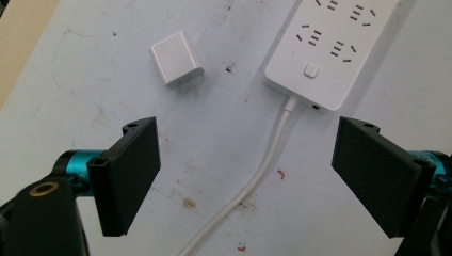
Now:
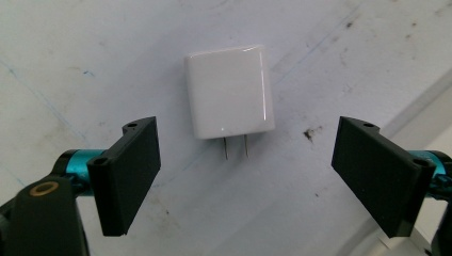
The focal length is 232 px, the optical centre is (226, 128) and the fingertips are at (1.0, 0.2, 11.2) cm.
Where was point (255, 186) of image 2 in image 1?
[210, 107]
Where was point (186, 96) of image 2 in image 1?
[159, 73]
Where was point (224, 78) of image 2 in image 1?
[169, 51]
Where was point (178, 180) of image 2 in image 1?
[168, 119]
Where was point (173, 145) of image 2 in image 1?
[159, 100]
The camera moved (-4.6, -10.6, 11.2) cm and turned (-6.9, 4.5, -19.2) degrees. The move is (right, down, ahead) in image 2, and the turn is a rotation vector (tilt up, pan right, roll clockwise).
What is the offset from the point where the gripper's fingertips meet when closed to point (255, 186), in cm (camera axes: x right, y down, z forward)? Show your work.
Same point in image 1: (210, 107)
Lens distortion: small
With the camera's turn undone = (210, 107) rotated by (6.9, -4.5, 19.2) degrees = (204, 71)
Disparity in y = 71 - 186 = -115 px
Pixels from centre = 71 - 128 = -57 px
Depth = (focal length × move down - pixels from centre × move ahead) / disparity = (232 × (-10.6) - (-57) × 11.2) / (-115) = (-2459.2 - (-638.4)) / (-115) = -1820.8 / (-115) = 15.8 cm
Right of the camera = (x - centre x) × depth / focal length = (255 - 226) × 15.8 / 232 = 2.0 cm
Down from the camera = (y - centre y) × depth / focal length = (186 - 128) × 15.8 / 232 = 4.0 cm
Offset = (right, down, depth) - fingertips = (2.0, 4.0, 15.8) - (1.0, 0.2, 11.2) = (1.0, 3.8, 4.6) cm
Would the fingertips close on that exact spot? no
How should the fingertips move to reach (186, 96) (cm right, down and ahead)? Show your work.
Same point in image 1: (159, 73)
Lens distortion: small
With the camera's turn undone = (159, 73) rotated by (6.9, -4.5, 19.2) degrees = (164, 17)
Disparity in y = 17 - 96 = -79 px
Pixels from centre = 17 - 128 = -111 px
Depth = (focal length × move down - pixels from centre × move ahead) / disparity = (232 × (-10.6) - (-111) × 11.2) / (-79) = (-2459.2 - (-1243.2)) / (-79) = -1216 / (-79) = 15.4 cm
Right of the camera = (x - centre x) × depth / focal length = (186 - 226) × 15.4 / 232 = -2.7 cm
Down from the camera = (y - centre y) × depth / focal length = (96 - 128) × 15.4 / 232 = -2.1 cm
Offset = (right, down, depth) - fingertips = (-2.7, -2.1, 15.4) - (1.0, 0.2, 11.2) = (-3.7, -2.3, 4.2) cm
Would the fingertips close on that exact spot? no
